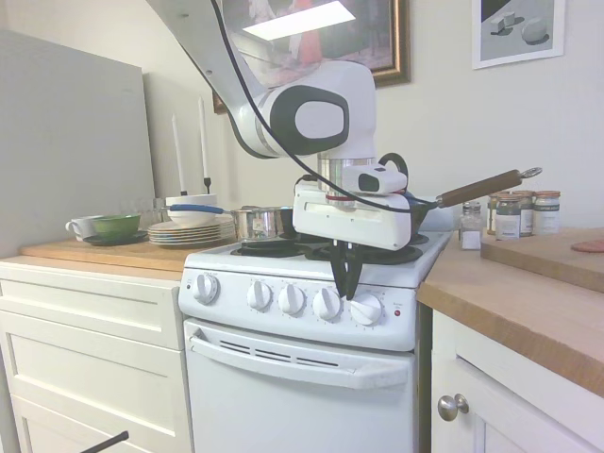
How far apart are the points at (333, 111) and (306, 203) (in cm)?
17.9
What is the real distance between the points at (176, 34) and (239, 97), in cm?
11.4
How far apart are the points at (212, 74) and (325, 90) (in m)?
0.16
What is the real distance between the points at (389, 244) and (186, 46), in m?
0.37
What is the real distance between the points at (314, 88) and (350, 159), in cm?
10.6
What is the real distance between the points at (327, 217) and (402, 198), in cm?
12.1
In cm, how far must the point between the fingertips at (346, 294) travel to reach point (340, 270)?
4.6
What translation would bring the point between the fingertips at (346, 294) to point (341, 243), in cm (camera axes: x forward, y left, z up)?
-2.7, 1.2, 8.4
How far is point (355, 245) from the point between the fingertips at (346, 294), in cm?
9.3
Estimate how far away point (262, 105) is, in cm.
47.9
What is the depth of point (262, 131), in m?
0.48
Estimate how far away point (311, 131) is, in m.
0.46
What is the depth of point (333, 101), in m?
0.47
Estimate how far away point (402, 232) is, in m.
0.51
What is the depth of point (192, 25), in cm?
44.4
